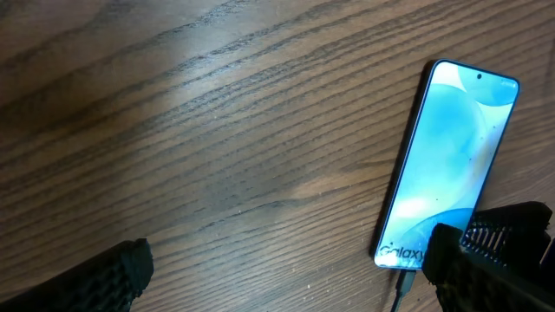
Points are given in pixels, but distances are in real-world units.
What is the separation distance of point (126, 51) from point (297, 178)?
114 mm

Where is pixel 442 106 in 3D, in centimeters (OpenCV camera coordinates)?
(11.6, -3.6, 19.7)

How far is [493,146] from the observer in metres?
0.224

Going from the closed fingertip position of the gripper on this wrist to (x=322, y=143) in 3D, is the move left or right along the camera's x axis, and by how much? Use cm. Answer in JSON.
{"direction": "right", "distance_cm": 2.9}

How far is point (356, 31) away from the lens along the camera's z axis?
0.165m

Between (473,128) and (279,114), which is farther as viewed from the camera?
(473,128)

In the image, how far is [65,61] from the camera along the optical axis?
11.9 centimetres

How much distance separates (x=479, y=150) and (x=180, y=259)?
233 millimetres

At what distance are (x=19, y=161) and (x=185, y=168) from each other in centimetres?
7.0

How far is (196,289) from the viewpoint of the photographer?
0.174 m

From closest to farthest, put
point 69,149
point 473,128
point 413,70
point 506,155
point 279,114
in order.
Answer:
point 69,149 < point 279,114 < point 413,70 < point 473,128 < point 506,155

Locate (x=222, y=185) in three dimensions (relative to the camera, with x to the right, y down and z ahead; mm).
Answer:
(-32, 17, 161)

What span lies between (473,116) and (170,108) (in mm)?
212

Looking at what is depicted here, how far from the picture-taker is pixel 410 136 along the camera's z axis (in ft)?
0.652

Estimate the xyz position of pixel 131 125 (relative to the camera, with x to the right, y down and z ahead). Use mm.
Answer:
(-71, -15, 135)

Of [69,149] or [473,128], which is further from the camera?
[473,128]

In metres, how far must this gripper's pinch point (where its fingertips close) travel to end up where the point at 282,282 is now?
0.117

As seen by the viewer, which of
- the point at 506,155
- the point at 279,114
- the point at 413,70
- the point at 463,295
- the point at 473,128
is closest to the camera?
the point at 463,295

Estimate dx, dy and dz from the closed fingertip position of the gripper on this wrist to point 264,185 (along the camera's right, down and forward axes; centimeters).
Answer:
(-0.7, -1.6, 7.6)

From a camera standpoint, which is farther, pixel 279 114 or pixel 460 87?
pixel 460 87

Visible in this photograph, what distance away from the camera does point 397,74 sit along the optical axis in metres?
0.185

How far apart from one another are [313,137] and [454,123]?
0.370 ft

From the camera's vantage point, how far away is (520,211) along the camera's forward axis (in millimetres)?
225

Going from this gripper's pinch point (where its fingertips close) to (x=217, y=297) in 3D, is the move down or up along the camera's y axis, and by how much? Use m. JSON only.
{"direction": "down", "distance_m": 0.057}

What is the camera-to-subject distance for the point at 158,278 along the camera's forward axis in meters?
0.162

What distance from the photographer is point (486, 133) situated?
0.218 meters
